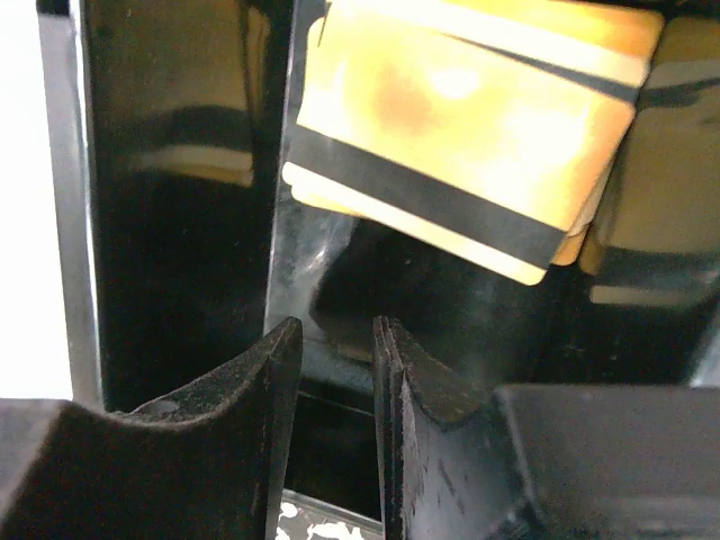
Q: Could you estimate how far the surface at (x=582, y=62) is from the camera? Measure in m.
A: 0.110 meters from the camera.
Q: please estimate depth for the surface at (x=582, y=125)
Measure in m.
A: About 0.115 meters.
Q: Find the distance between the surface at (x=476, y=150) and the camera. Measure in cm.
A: Roughly 12.4 centimeters from the viewpoint.
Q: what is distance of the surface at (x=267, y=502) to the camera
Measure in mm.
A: Roughly 89 millimeters from the viewpoint.
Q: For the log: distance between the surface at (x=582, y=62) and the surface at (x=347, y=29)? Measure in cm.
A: approx 6.2 centimeters
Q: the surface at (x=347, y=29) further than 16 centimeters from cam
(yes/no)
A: No.
